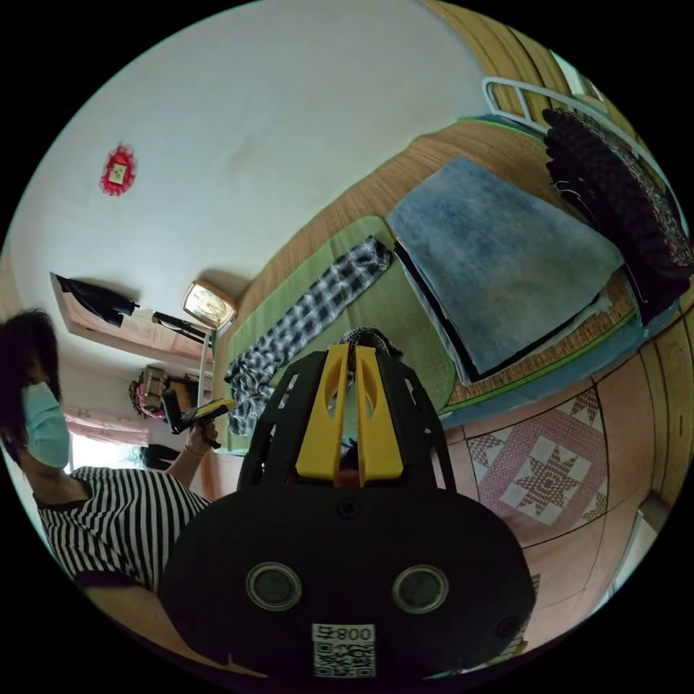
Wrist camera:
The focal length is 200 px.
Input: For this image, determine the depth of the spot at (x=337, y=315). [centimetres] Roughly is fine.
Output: 63
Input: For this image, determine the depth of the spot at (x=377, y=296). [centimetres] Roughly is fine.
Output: 55
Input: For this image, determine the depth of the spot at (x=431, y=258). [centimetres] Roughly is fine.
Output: 34
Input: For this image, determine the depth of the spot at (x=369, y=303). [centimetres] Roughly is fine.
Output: 57
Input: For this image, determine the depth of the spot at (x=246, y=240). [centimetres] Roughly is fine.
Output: 93
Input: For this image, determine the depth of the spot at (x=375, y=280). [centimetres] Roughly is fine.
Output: 57
